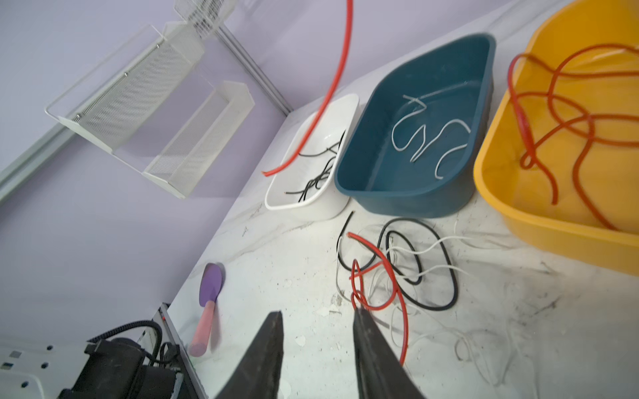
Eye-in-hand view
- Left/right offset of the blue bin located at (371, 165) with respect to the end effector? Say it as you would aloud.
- right: nine centimetres
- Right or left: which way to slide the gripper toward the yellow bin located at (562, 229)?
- right
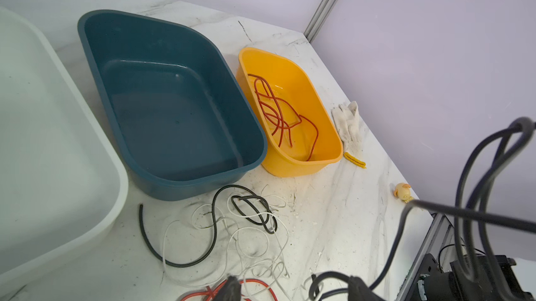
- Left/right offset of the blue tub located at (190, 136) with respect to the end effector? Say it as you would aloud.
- left: fifteen centimetres
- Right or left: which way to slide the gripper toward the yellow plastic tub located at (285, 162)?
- left
